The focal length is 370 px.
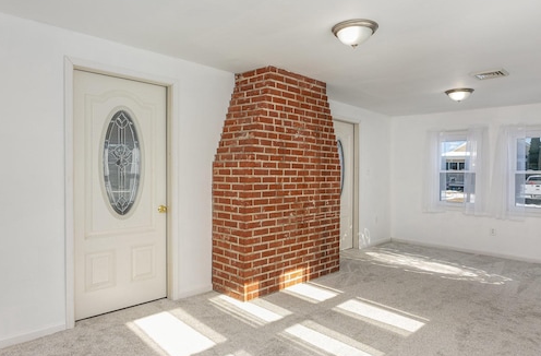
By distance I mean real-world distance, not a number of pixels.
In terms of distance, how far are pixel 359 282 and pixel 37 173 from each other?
3340 mm

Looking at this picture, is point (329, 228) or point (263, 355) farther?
point (329, 228)

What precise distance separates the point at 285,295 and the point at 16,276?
2308mm

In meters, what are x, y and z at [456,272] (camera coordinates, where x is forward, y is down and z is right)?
(4.69, 1.19, 2.35)

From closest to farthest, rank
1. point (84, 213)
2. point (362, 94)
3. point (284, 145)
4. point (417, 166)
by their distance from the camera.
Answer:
point (84, 213), point (284, 145), point (362, 94), point (417, 166)

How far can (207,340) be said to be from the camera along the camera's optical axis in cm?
271

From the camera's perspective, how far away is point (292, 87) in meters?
3.89

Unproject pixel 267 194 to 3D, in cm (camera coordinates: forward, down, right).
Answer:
(369, 17, -3)

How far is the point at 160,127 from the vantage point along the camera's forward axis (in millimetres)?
3470

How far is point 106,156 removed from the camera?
124 inches

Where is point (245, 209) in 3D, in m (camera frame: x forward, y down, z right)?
(3.51, 0.30, -0.24)

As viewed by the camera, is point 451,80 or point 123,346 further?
point 451,80

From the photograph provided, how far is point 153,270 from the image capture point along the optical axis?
347 cm

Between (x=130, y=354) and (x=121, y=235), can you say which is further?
(x=121, y=235)

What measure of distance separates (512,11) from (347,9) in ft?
3.47

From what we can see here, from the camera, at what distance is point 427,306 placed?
3481 mm

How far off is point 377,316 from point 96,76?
3.16m

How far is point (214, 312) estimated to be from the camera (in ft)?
10.6

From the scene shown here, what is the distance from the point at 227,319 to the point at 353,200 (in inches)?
135

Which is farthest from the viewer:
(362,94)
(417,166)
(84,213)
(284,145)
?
(417,166)

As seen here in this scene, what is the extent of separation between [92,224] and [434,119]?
5533mm

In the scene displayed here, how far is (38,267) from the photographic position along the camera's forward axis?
266 centimetres

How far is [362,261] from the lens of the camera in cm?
514
